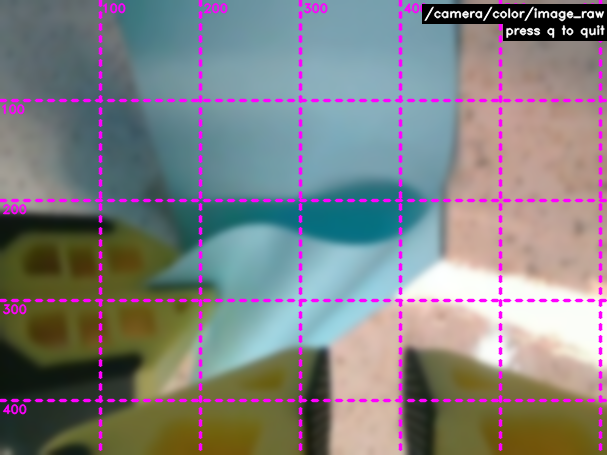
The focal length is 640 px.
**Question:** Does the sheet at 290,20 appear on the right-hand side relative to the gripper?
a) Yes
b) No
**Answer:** b)

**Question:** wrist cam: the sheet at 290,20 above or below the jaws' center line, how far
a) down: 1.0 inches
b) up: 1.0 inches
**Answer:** b)

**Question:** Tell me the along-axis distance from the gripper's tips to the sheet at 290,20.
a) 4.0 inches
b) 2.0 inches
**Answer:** a)

